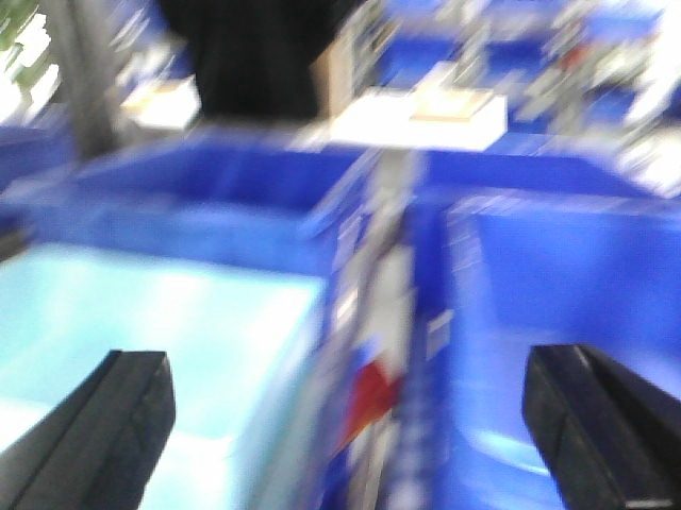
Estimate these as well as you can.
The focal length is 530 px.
[INFO] blue bin position in the image: (208, 329)
